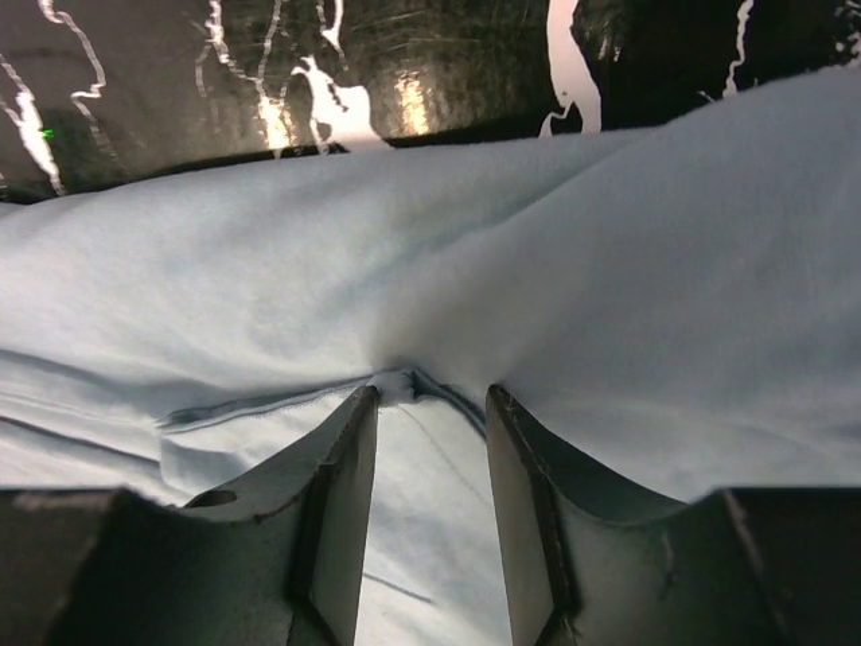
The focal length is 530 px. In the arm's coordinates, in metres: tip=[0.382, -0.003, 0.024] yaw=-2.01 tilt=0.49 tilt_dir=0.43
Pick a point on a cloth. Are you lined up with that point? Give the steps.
Cloth: pixel (655, 283)
Going straight down, the gripper lands at: (433, 391)
Error right in the picture ≈ 0.052 m
Error up in the picture ≈ 0.047 m
Picture right, in the arm's axes = (cos(yaw), sin(yaw)) = (cos(-2.01), sin(-2.01)) = (-0.425, -0.905)
Picture up, in the arm's axes = (-sin(yaw), cos(yaw)) = (0.905, -0.425)
Move = error right × picture right + error up × picture up = 0.052 × (-0.425, -0.905) + 0.047 × (0.905, -0.425) = (0.020, -0.067) m
Goal = tip + move = (0.382, -0.003) + (0.020, -0.067) = (0.402, -0.070) m
Length of the move = √(0.020² + (-0.067)²) = 0.070 m
Lined up (within 0.02 m)? 0.070 ≥ 0.02, so no
